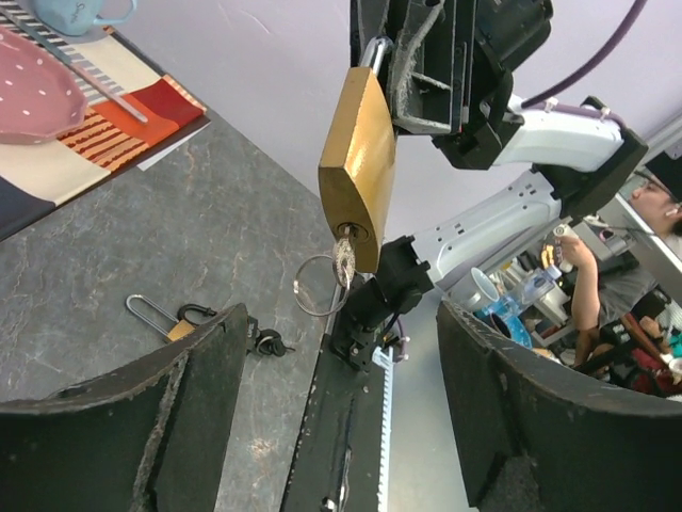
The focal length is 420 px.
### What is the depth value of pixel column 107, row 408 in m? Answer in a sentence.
Pixel column 107, row 408 sits 0.062 m from the camera.

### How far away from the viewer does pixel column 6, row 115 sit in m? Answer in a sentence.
Seen from the camera, pixel column 6, row 115 lies at a depth of 0.433 m.

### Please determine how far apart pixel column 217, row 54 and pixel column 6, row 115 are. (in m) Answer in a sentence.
The straight-line distance between pixel column 217, row 54 and pixel column 6, row 115 is 0.405 m.

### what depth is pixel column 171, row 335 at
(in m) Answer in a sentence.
Relative to the camera, pixel column 171, row 335 sits at a depth of 0.406 m.

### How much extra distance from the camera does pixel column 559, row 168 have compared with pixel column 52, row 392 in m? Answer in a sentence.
The range offset of pixel column 559, row 168 beyond pixel column 52, row 392 is 0.205 m.

